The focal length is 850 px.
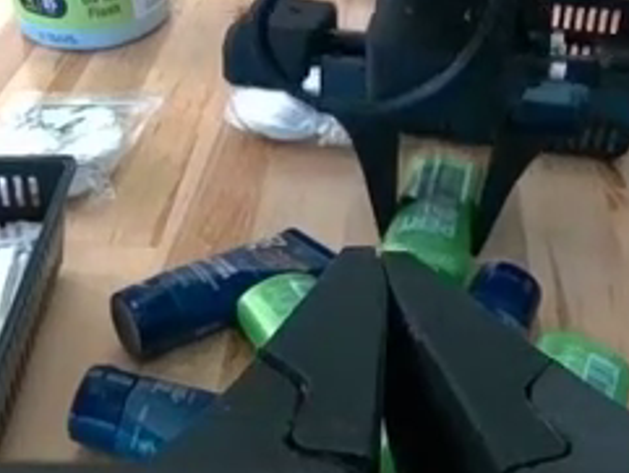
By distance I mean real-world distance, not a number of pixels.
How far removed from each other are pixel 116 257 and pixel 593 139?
259 millimetres

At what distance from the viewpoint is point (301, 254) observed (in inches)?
15.28

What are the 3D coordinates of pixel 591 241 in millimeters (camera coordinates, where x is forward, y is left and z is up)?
(415, -134, -2)

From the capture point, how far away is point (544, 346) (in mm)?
334

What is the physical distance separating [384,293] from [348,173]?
36.9cm

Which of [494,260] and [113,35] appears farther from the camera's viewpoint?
[113,35]

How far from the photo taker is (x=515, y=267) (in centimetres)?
36.3

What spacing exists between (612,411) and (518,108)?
276mm

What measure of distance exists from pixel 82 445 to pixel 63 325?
0.07 meters

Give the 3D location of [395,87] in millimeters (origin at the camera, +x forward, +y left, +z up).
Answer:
(301, -29, 54)

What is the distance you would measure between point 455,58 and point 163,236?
191mm

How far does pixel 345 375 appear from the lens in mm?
73

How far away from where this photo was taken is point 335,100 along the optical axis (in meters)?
0.35

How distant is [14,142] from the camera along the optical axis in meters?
0.44

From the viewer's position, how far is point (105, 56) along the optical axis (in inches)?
22.24

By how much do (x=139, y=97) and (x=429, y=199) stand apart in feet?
0.71

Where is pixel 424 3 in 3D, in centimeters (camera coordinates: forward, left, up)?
(29.6, -3.9, 8.3)

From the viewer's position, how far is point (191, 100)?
20.41 inches

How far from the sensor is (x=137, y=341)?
0.35 m
